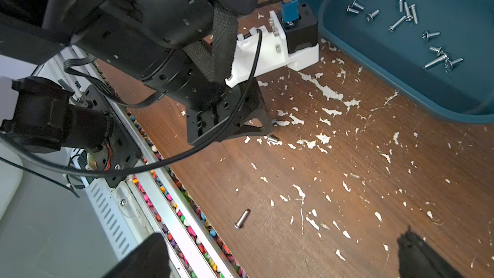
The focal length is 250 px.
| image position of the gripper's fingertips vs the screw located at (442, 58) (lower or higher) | lower |
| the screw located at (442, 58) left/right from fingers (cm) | 17.2 right |
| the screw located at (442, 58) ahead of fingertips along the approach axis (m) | 0.202 |
